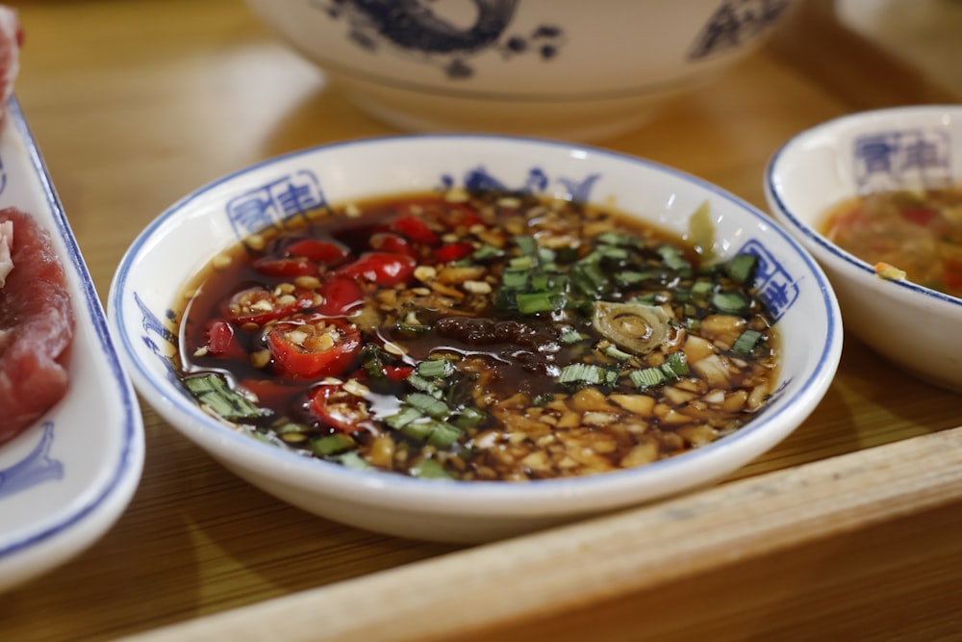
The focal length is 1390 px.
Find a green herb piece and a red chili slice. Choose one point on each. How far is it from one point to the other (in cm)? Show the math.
Green herb piece: pixel (221, 398), depth: about 21.6 cm
Red chili slice: pixel (313, 346), depth: about 22.9 cm
Offset across the image: about 1.5 cm
Depth offset = 22.9 - 21.6 = 1.3 cm
Total distance = sqrt(offset across the image^2 + depth offset^2) = sqrt(1.5^2 + 1.3^2) = 2.0 cm
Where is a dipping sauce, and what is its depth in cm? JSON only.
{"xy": [478, 339], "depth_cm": 23.5}
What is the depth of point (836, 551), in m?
0.19
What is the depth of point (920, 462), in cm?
19.9
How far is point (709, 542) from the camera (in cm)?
18.7
